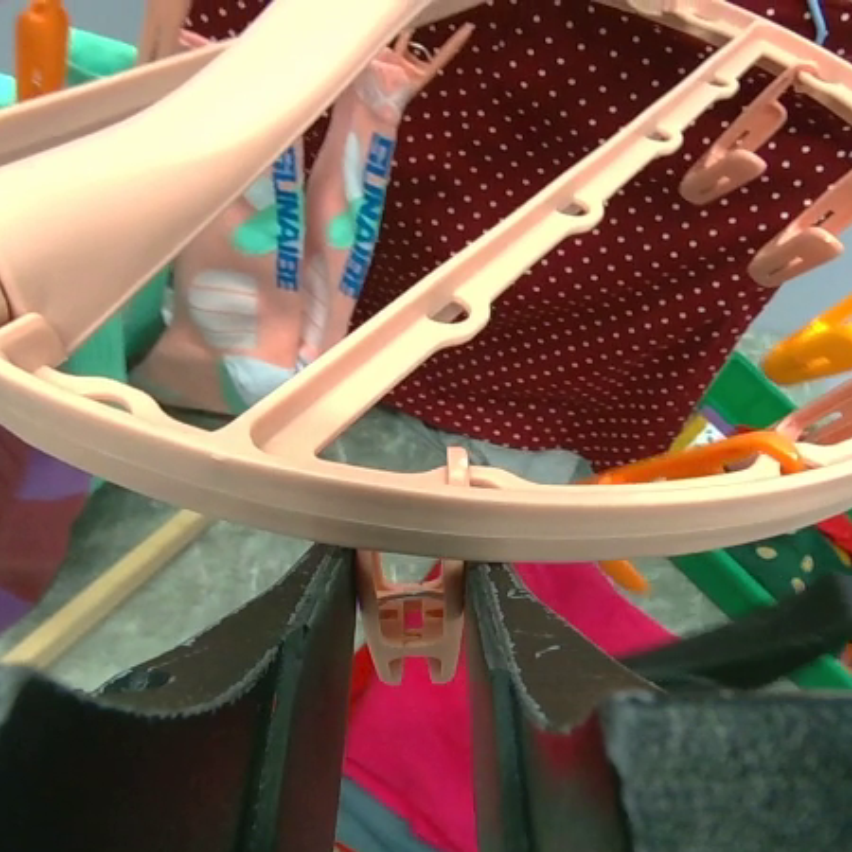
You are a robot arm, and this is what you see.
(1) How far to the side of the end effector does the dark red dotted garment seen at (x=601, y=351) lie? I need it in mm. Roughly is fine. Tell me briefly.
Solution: Around 114 mm right.
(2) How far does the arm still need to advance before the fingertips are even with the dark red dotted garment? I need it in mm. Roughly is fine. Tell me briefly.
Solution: 317 mm.
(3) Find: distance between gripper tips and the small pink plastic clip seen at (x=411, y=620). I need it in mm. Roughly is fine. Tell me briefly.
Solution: Looks like 21 mm.
